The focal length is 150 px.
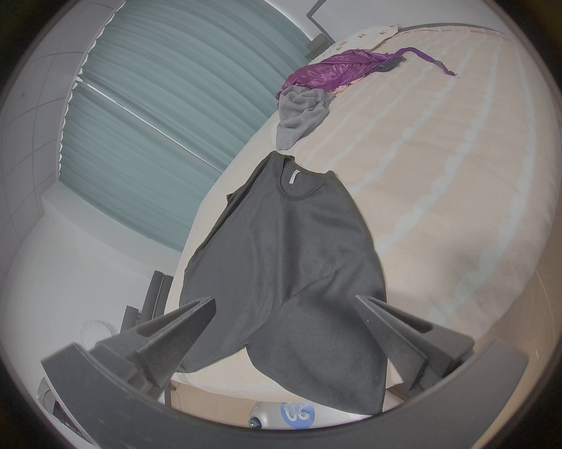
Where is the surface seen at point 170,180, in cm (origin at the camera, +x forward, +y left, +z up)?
(157.2, 135.2, 53.7)

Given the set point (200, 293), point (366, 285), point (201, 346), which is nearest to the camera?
point (366, 285)

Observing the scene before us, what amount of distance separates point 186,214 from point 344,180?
2238 mm

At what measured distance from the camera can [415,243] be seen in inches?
4.10

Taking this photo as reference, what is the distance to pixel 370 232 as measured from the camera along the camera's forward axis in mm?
142

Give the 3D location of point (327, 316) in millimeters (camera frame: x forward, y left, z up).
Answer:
(125, -44, -86)

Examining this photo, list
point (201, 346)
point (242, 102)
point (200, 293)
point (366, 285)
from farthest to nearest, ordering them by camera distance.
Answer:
point (242, 102) → point (200, 293) → point (201, 346) → point (366, 285)

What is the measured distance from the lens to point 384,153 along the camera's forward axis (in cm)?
16.6

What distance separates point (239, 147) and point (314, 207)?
5.358ft

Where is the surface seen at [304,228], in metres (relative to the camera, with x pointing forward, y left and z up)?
(0.209, -0.033, -0.005)

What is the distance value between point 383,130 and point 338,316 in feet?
0.842

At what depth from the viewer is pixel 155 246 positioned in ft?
6.684

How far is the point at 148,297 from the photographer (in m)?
1.523

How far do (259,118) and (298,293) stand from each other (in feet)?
5.673

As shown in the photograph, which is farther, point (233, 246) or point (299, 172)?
point (233, 246)

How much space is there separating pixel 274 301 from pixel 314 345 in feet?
0.253

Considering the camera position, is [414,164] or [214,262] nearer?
[414,164]

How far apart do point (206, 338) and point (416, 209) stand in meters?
0.403

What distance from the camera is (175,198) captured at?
173.2 centimetres

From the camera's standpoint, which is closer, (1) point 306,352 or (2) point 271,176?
(1) point 306,352

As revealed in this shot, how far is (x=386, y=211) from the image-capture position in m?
0.138

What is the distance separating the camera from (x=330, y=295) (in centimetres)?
13.4

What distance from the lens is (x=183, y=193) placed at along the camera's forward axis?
1727mm
